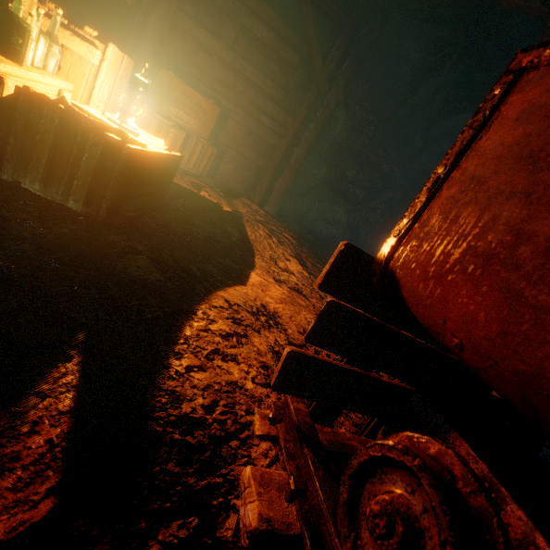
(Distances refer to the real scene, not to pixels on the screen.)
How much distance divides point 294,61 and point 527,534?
7413 millimetres

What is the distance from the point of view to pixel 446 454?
2.38 feet

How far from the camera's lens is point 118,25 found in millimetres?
3788

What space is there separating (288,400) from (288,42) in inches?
277

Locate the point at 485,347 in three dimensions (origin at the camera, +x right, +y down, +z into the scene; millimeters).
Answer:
(425, 148, 586)

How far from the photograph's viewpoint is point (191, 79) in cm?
596

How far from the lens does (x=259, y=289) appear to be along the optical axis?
109 inches

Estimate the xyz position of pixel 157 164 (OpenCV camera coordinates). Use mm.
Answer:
(-927, -873, 2389)

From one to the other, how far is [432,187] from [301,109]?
21.1ft

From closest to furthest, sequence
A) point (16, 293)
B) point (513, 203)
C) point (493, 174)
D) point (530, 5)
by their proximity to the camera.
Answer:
point (513, 203) < point (493, 174) < point (16, 293) < point (530, 5)

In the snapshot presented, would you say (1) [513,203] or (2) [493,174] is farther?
(2) [493,174]

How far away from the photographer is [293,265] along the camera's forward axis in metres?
4.04

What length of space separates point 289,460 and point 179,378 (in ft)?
1.67

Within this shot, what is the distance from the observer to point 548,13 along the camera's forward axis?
3333 millimetres

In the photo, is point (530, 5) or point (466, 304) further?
point (530, 5)

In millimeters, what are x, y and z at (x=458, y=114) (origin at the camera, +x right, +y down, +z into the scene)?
(4263, -3711, 6852)

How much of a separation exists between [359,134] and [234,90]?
319cm

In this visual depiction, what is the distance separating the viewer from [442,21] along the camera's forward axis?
5263mm

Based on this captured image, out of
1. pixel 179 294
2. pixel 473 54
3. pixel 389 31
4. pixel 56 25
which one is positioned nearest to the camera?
pixel 179 294

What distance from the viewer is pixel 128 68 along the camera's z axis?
282 cm

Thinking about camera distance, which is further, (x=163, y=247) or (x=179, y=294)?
(x=163, y=247)

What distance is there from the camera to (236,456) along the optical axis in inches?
40.1

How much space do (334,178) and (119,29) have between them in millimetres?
5540
